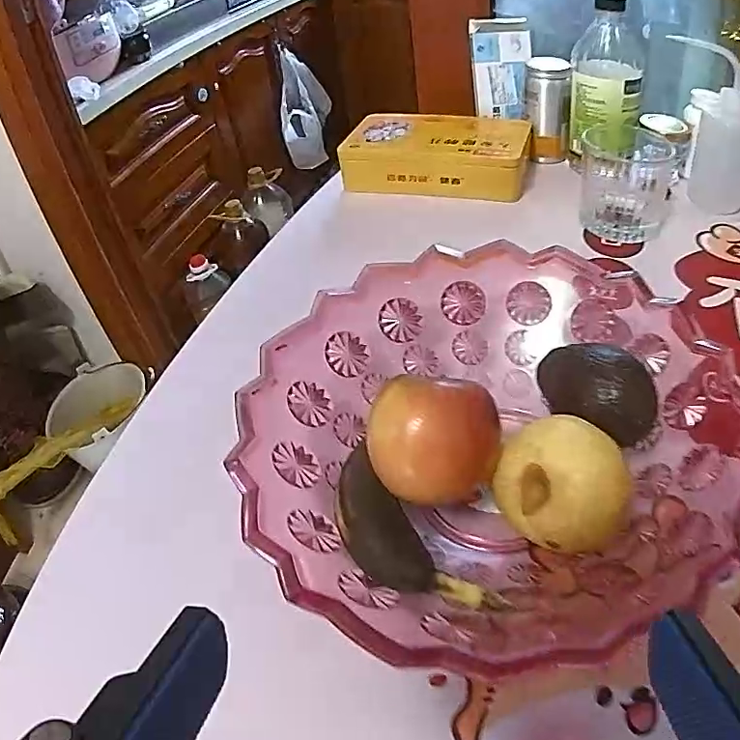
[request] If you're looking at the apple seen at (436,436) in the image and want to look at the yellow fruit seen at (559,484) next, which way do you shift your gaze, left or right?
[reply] right
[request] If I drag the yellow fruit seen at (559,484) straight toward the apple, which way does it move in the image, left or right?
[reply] left
